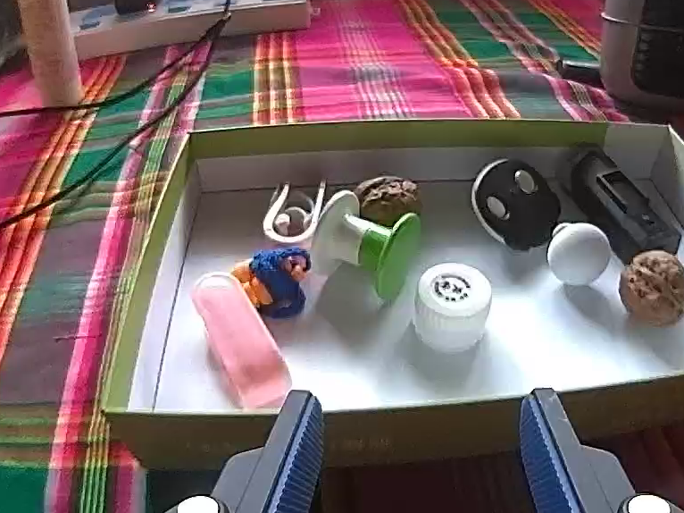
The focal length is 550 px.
[request] If a line-scan sensor read this frame column by column starting from the right edge, which would it capture first, the pink bottle at <45, 3> or the power strip?
[reply] The power strip.
[request] From the camera's view, would pushing the pink tube on its right side make it slide toward the white knob?
[reply] No.
[request] If a detector's box slid from the white knob onto the green-and-white spool by mistake, did it slide right or left?
[reply] Left.
[request] A robot ignoring depth compares the image sizes of the power strip and the pink tube. Would it overestimate or underestimate the true size of the pink tube relative to the power strip?
[reply] Overestimate.
[request] Which way should a wrist camera swing, right or left, to re-center its view from the pink bottle at <45, 3> to the blue-orange toy?
[reply] Right.
[request] If the arm adds an item to the right end of the row formed by the blue-orange toy and the white cap at <454, 303>, which one does it go next to, the white cap at <454, 303> or the blue-orange toy?
[reply] The white cap.
